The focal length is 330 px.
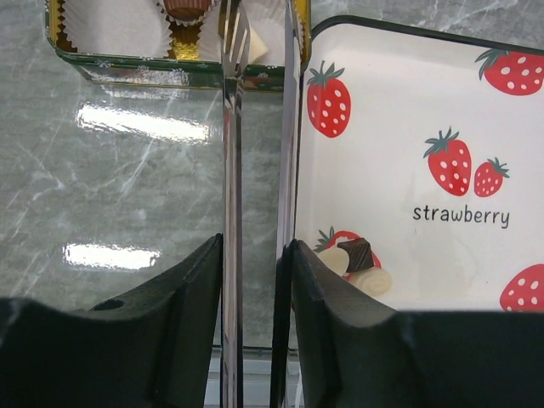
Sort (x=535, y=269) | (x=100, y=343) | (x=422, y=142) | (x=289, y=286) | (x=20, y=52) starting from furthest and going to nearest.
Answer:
(x=535, y=269) > (x=422, y=142) > (x=20, y=52) > (x=289, y=286) > (x=100, y=343)

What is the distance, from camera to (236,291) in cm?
14.0

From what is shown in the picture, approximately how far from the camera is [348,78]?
0.291m

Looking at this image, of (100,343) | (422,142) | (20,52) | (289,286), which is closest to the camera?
(100,343)

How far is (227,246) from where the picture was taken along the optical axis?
0.142 meters

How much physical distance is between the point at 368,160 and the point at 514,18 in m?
0.211

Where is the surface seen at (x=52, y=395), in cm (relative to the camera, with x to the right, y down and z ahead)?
(-2.6, 2.2, 3.9)

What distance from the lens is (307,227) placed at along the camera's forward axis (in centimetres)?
29.0

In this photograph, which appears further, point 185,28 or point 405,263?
point 405,263

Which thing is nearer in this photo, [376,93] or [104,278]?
[104,278]

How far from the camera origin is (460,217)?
12.56 inches

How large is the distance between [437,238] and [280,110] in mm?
190

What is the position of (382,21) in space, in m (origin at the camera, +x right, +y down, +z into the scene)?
(0.095, -0.158, 0.282)

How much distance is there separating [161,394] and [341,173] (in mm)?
248

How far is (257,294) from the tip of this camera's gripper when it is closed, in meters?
0.150

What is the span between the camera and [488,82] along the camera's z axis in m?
0.318

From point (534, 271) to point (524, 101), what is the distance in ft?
0.565

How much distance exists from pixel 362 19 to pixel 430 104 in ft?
0.326

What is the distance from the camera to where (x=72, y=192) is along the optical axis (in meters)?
0.256

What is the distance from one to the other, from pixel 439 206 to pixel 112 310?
0.314 m

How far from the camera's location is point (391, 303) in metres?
0.307

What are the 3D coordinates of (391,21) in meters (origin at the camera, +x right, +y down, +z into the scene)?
(0.110, -0.169, 0.301)

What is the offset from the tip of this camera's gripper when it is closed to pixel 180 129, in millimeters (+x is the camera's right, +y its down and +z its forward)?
(-67, -80, 120)

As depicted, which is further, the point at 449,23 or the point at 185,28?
the point at 449,23

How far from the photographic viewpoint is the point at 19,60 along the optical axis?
24.6cm

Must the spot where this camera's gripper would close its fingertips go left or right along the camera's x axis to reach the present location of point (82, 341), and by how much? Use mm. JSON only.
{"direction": "left", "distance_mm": 19}

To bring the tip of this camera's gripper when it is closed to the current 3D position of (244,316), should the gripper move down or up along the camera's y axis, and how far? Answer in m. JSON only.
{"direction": "down", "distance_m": 0.078}
